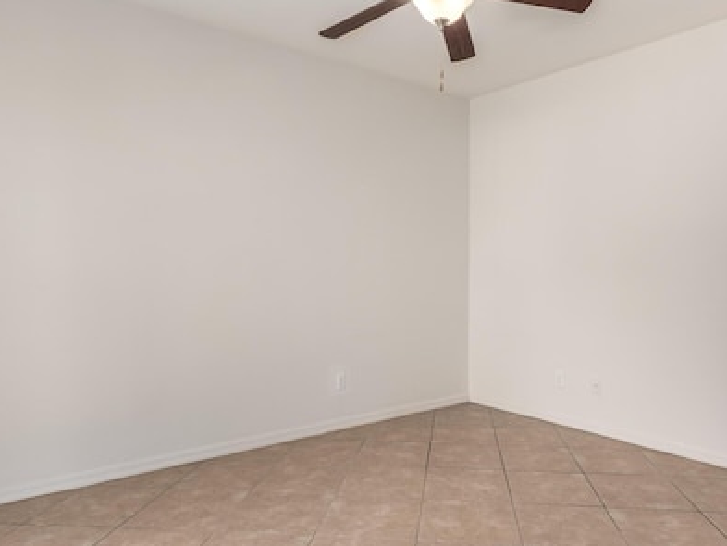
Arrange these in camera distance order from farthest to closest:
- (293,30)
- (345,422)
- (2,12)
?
(345,422) > (293,30) > (2,12)

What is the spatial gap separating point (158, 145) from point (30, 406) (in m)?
1.46

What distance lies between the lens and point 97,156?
302 cm

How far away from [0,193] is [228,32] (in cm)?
153

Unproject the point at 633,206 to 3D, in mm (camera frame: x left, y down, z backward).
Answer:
(-1747, -431, -3493)

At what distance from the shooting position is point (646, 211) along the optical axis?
135 inches

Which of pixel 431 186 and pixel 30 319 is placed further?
pixel 431 186

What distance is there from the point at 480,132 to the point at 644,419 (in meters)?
2.47

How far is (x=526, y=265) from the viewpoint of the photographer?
418 centimetres

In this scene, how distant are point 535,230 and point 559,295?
1.68 feet

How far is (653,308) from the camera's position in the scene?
3.41m

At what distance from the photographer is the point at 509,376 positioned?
4322 mm

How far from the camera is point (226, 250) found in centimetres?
345

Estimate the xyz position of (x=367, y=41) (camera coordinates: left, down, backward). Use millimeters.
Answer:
(-31, -1449, -3458)

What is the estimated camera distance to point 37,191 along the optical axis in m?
2.87

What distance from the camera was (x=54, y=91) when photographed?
2.90 m

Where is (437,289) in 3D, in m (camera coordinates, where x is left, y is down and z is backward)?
(-0.60, 0.13, -4.45)

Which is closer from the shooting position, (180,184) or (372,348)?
(180,184)

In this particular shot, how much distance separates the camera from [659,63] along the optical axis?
331 cm

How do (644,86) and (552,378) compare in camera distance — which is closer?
(644,86)

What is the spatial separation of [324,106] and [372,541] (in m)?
2.68

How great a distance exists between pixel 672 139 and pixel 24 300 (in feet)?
12.0

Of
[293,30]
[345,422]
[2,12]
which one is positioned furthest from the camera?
[345,422]
